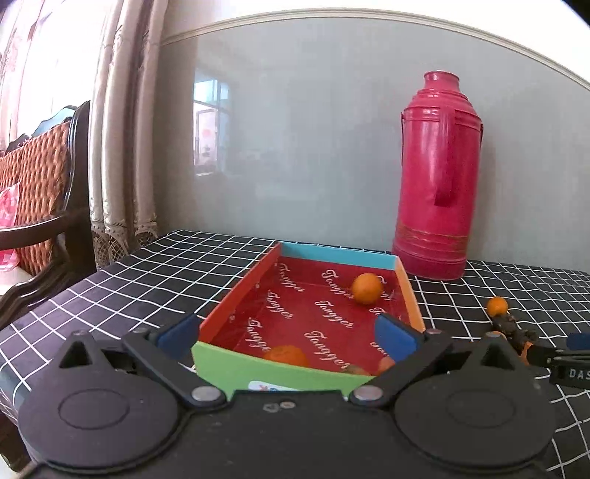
(1) Measure how far the surface at (120, 307) and the surface at (156, 357) are from each other.
Solution: 293 mm
(2) Which has more distance from the camera: the surface at (443, 320) or the surface at (391, 393)?
Solution: the surface at (443, 320)
(3) Could you work out the distance between the surface at (289, 369) and the surface at (443, 320)?
Solution: 252 mm
(4) What's the depth of the surface at (156, 357) in this frame?
Solution: 72 mm
(5) does the surface at (120, 307) sit further than 700 mm away from the lens
Answer yes or no.
Solution: no
(6) how far the surface at (176, 28) from the surface at (75, 198)
Solution: 570 mm
